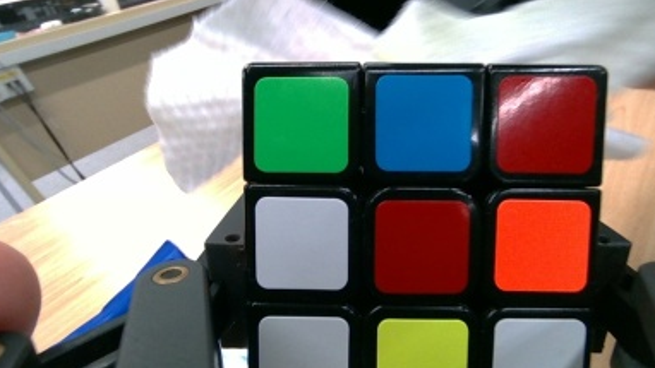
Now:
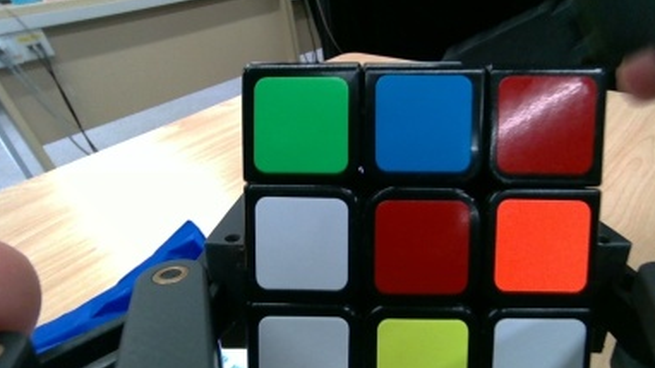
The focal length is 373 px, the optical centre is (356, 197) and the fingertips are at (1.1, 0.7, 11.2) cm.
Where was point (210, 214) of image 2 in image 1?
[194, 232]
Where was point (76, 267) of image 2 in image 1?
[64, 298]
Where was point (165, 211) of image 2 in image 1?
[150, 233]
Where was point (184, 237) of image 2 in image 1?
[164, 256]
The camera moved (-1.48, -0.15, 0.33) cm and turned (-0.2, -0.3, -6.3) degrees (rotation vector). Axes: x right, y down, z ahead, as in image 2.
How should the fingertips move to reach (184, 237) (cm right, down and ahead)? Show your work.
Match in image 1: (164, 256)
Lens distortion: small
Corrected for the turn = (164, 256) rotated by (0.2, 0.3, 6.3) degrees = (161, 233)
Shift in x = 161 - 184 = -23 px
Pixels from centre = 161 - 356 = -195 px
Depth = (focal length * move right - pixels from centre * move ahead) / shift = (373 * (-1.48) - (-195) * 0.33) / (-23) = (-552.04 - (-64.35)) / (-23) = -487.69 / (-23) = 21.2 cm
Right of the camera = (x - centre x) * depth / focal length = (184 - 356) * 21.2 / 373 = -9.8 cm
Down from the camera = (y - centre y) * depth / focal length = (237 - 197) * 21.2 / 373 = 2.3 cm
Offset = (right, down, depth) - fingertips = (-9.8, 2.3, 21.2) - (1.1, 0.7, 11.2) = (-10.9, 1.6, 10.0) cm
Between the fingers? no
